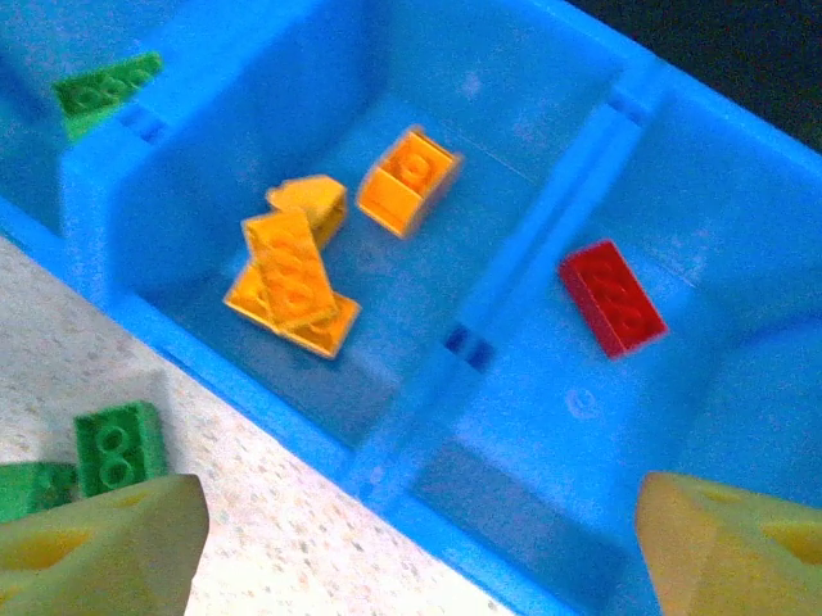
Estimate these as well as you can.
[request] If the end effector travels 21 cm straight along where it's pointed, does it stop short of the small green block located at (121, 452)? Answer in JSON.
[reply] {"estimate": false}
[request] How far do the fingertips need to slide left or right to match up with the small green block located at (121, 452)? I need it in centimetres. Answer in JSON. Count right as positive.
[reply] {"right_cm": -14.3}
